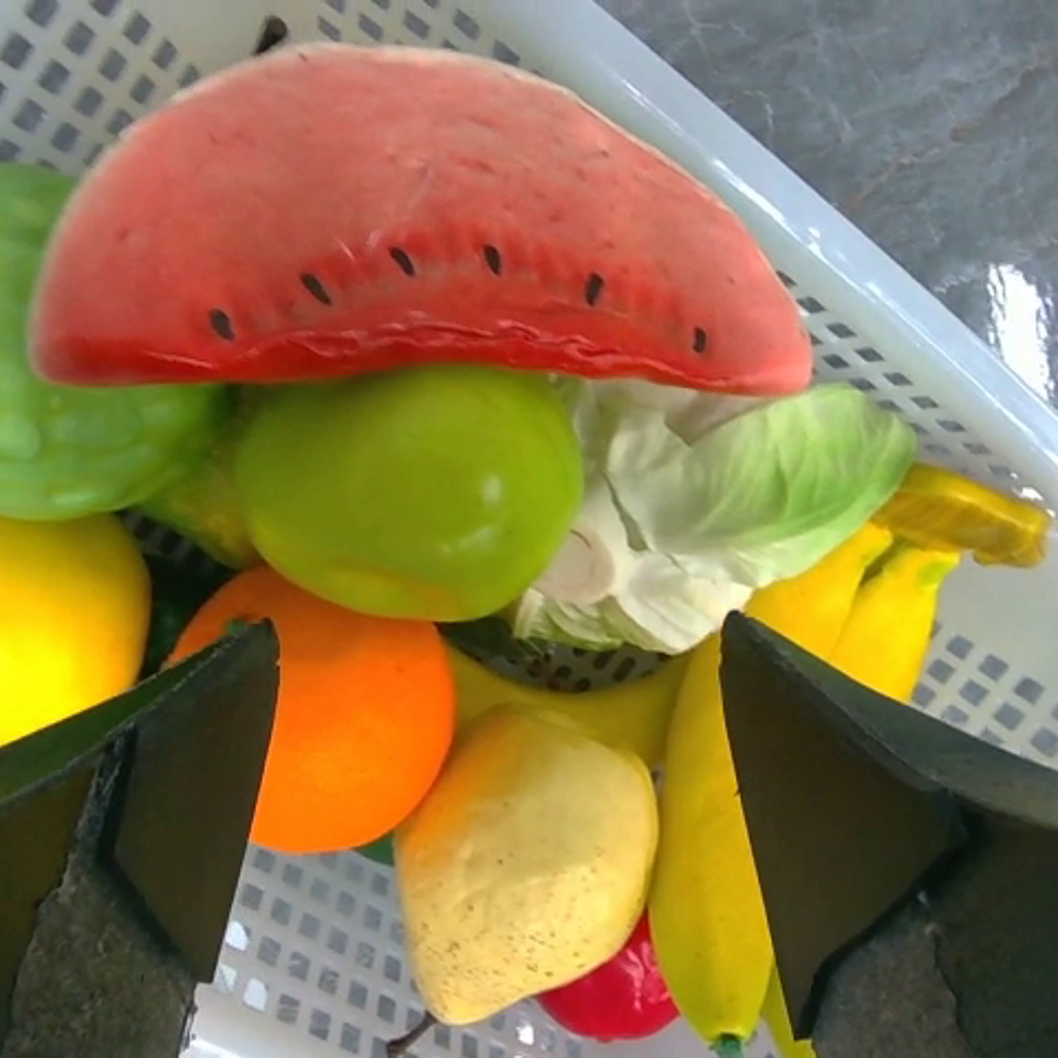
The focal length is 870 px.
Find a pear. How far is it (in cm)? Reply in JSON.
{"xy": [525, 854], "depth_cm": 21.4}
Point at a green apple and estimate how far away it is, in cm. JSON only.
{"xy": [413, 494], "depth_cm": 16.4}
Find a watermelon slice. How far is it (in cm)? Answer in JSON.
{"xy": [329, 210], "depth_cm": 15.0}
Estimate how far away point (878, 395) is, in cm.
22.0
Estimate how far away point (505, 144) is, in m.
0.167
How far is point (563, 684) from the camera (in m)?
0.323
